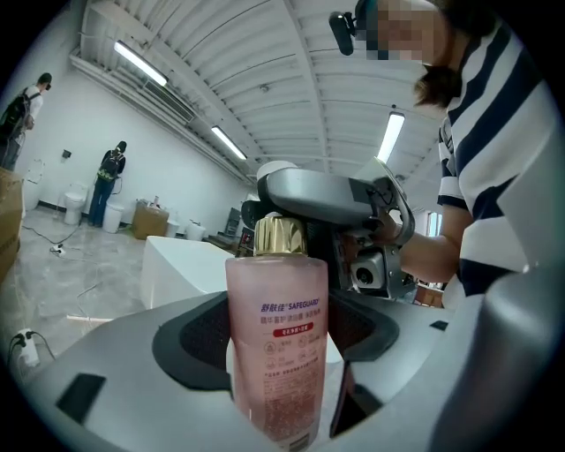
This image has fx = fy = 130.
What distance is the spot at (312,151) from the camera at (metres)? 2.71 meters from the camera.
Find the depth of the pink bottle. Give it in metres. Depth: 0.06 meters.
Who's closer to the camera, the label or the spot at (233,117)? The label, it seems.
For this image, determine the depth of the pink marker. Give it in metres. This photo doesn't show any pink marker.
